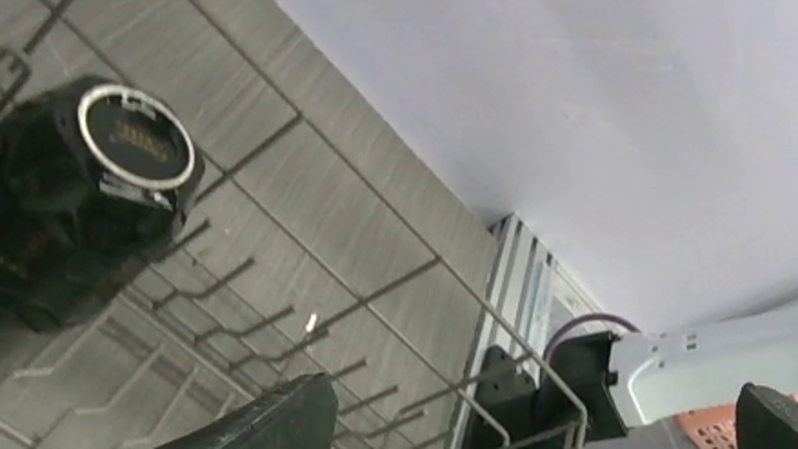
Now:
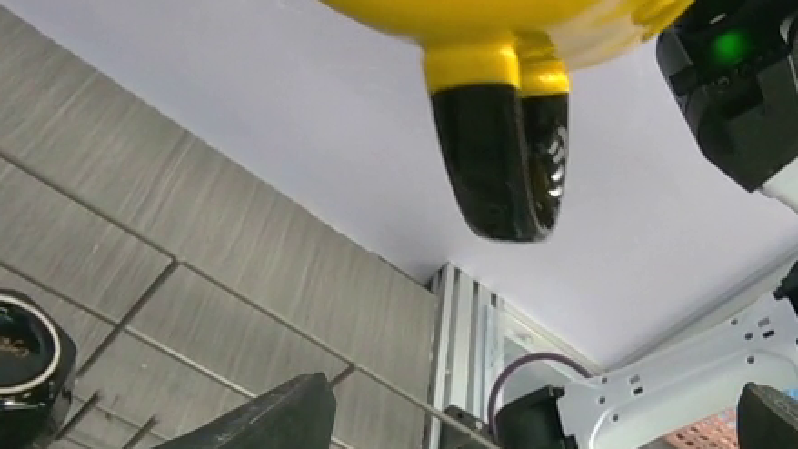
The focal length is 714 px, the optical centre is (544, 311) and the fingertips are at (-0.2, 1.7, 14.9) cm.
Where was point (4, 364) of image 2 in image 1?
[143, 160]
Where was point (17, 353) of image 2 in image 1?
[156, 155]
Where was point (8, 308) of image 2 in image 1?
[155, 113]
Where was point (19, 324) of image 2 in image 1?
[162, 129]
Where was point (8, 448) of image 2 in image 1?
[126, 244]
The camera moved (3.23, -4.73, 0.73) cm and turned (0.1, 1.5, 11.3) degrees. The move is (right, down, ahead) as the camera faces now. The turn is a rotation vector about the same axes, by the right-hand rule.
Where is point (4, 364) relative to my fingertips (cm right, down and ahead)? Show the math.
Match in image 1: (143, 160)
Lens distortion: small
With the camera's turn undone = (143, 160) rotated by (-0.1, -1.5, -11.3) degrees = (96, 244)
Parallax in y = 244 - 364 = -120 px
Pixels from centre = 244 - 311 = -67 px
Depth = (focal length * move down - pixels from centre * move ahead) / parallax = (714 * (-4.73) - (-67) * 0.73) / (-120) = (-3377.22 - (-48.91)) / (-120) = -3328.31 / (-120) = 27.7 cm
Right of the camera ~ -21.2 cm
Down from the camera ~ 2.1 cm
From the fingertips = (right, down, depth) - fingertips = (-21.2, 2.1, 27.7) - (-0.2, 1.7, 14.9) = (-21.0, 0.4, 12.8) cm
Would closing now pinch that exact spot? no
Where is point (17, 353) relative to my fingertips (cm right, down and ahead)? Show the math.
Match in image 1: (156, 155)
Lens distortion: small
With the camera's turn undone = (156, 155) rotated by (-0.1, -1.5, -11.3) degrees = (108, 236)
Parallax in y = 236 - 353 = -117 px
Pixels from centre = 236 - 311 = -75 px
Depth = (focal length * move down - pixels from centre * move ahead) / parallax = (714 * (-4.73) - (-75) * 0.73) / (-117) = (-3377.22 - (-54.75)) / (-117) = -3322.47 / (-117) = 28.4 cm
Right of the camera ~ -21.3 cm
Down from the camera ~ 1.7 cm
From the fingertips = (right, down, depth) - fingertips = (-21.3, 1.7, 28.4) - (-0.2, 1.7, 14.9) = (-21.1, 0.0, 13.5) cm
Would closing now pinch that exact spot? no
